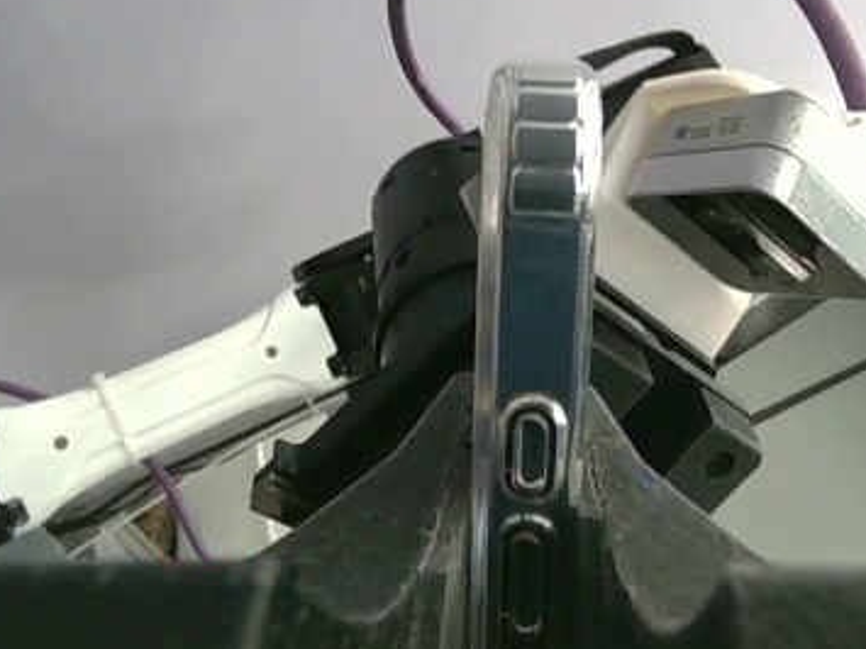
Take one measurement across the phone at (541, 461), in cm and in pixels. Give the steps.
Actual span: about 1.0 cm
Endpoints: (473, 458), (580, 463)
Span in the image = sqrt((580 - 473)^2 + (463 - 458)^2) = 107 px
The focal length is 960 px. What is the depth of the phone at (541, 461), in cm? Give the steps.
Distance from the camera = focal length * actual span / span in the image = 960 * 1.0 / 107 = 9.0 cm
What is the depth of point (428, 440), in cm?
11.1
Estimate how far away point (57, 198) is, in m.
0.715
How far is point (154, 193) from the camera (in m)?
0.736
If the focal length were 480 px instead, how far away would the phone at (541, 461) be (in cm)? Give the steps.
Distance from the camera = focal length * actual span / span in the image = 480 * 1.0 / 107 = 4.5 cm
